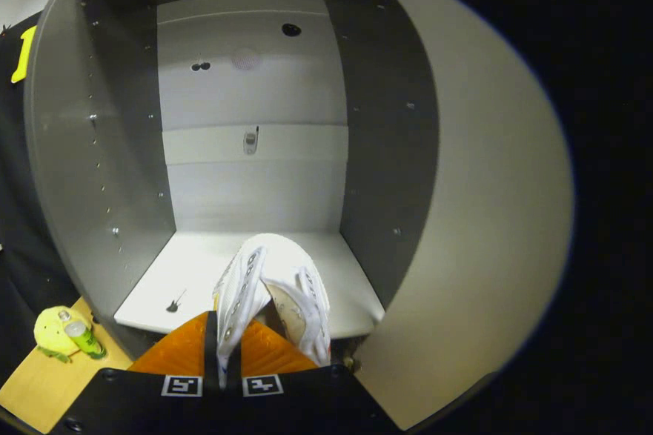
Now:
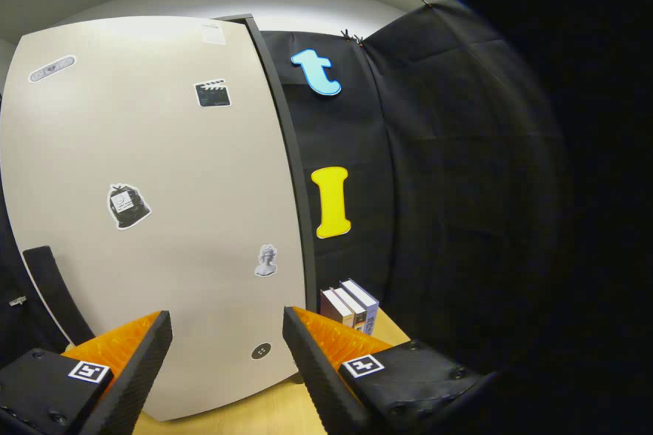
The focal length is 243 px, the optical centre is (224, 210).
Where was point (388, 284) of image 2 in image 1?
hidden
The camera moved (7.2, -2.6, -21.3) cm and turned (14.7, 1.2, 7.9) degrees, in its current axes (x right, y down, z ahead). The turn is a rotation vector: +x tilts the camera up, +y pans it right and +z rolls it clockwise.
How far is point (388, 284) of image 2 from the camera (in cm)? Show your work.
Match in image 1: hidden, so can't triangulate
Estimated depth ≈ 86.3 cm
